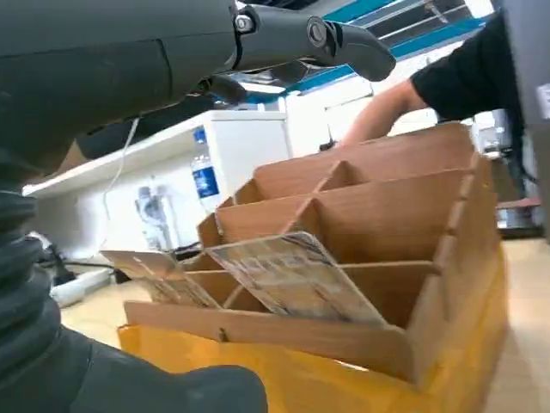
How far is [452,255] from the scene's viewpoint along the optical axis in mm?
149

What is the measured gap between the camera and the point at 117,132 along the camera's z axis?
73.0 centimetres

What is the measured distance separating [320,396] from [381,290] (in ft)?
0.17

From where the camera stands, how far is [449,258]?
146mm

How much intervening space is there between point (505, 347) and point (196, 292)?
0.611 feet

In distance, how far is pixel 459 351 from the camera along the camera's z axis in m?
0.15

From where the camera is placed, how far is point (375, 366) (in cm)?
13.3

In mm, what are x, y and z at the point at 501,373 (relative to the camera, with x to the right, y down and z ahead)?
(124, 92, 191)

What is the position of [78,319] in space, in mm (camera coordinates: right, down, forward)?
(-265, 154, 518)

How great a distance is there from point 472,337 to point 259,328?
0.10m

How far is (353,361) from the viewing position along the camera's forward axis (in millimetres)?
140

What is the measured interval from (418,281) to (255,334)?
0.257 feet

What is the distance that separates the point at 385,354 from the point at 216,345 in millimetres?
97

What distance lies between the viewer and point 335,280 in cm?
12.4

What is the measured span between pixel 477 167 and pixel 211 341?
0.17 m

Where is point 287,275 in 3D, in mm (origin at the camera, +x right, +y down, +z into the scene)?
(5, 26, 137)

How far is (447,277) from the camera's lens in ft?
0.47

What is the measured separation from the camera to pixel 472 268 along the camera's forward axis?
169mm
